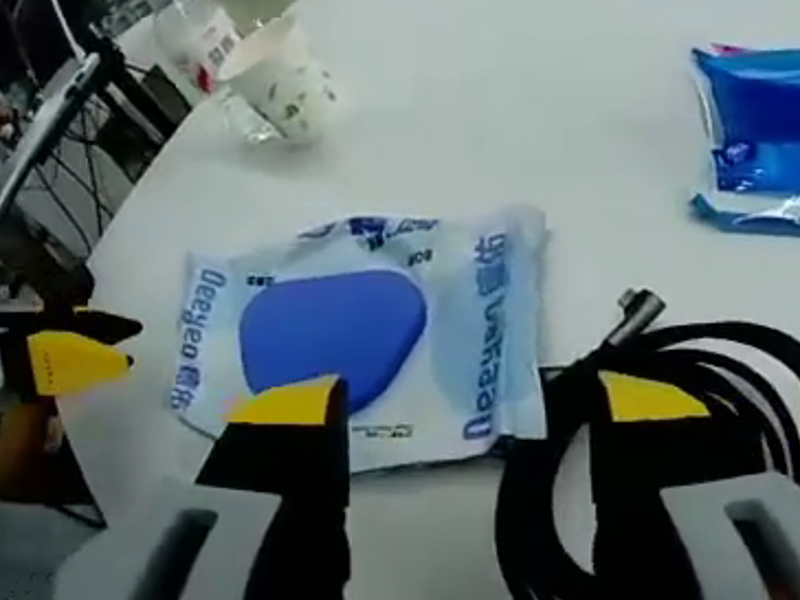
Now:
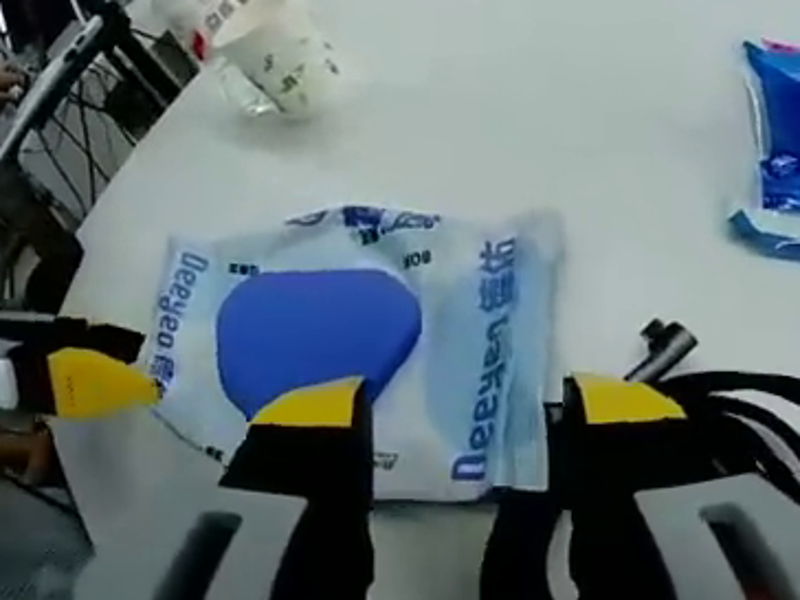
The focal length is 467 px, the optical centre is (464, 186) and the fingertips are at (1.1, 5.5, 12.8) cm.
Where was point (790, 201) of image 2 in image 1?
[743, 182]
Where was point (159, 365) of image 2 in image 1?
[185, 375]
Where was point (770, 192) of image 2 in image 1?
[725, 176]
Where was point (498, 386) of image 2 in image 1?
[498, 356]
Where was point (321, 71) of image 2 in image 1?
[320, 98]
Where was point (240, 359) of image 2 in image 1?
[263, 361]
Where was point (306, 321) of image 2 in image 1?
[324, 320]
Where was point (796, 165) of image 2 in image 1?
[748, 152]
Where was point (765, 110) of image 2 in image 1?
[715, 107]
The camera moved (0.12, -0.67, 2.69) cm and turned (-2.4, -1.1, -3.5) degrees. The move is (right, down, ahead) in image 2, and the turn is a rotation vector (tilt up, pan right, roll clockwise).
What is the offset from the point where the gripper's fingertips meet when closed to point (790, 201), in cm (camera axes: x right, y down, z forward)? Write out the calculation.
In image 1: (743, 182)
Lens distortion: too large to triangulate
Estimated depth ≈ 13.5 cm
Right of the camera ≈ 11.4 cm
Down from the camera ≈ 0.5 cm
Offset = (right, down, depth) - fingertips = (11.4, 0.5, 13.5) - (1.1, 5.5, 12.8) = (10.3, -5.0, 0.7) cm
Between the fingers? no
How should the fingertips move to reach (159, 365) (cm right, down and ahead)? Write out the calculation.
In image 1: (185, 375)
Lens distortion: too large to triangulate
Estimated depth ≈ 19.1 cm
Right of the camera ≈ -15.8 cm
Down from the camera ≈ 9.3 cm
Offset = (right, down, depth) - fingertips = (-15.8, 9.3, 19.1) - (1.1, 5.5, 12.8) = (-16.9, 3.8, 6.3) cm
Between the fingers? no
